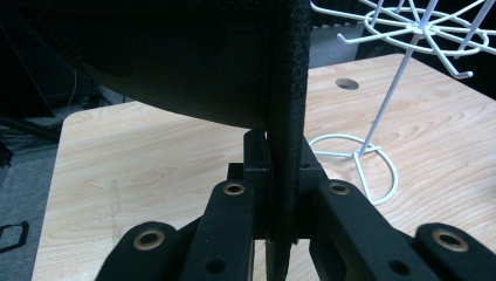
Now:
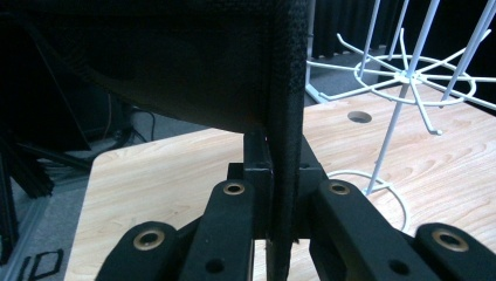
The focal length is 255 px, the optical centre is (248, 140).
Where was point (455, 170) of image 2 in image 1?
[437, 136]
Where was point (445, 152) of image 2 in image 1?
[427, 120]
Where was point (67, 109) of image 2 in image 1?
[23, 69]
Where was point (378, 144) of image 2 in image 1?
[366, 110]
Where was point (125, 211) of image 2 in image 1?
[105, 173]
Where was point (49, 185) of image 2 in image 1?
[7, 155]
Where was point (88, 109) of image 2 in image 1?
[49, 71]
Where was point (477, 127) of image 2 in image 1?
[456, 97]
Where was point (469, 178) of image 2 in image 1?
[449, 143]
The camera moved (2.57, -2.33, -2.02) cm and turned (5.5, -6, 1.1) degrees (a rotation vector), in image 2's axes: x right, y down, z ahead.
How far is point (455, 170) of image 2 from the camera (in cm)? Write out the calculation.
In image 1: (437, 136)
Lens distortion: small
With the camera's turn undone = (437, 136) rotated by (-5.5, 6, -1.1) degrees = (483, 157)
Disparity in x = 483 − 455 = 28 px
Pixels from centre = 483 − 248 = 235 px
Depth = (focal length × move right − pixels from centre × move ahead) / disparity = (255 × 2.57 − 235 × (-2.02)) / 28 = (655.35 − (-474.7)) / 28 = 1130.05 / 28 = 40.4 cm
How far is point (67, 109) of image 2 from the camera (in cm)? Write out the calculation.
In image 1: (23, 69)
Lens distortion: small
With the camera's turn undone = (23, 69) rotated by (-5.5, 6, -1.1) degrees = (69, 103)
Disparity in y = 103 − 109 = -6 px, too small to triangulate
Depth ≈ 110.0 cm
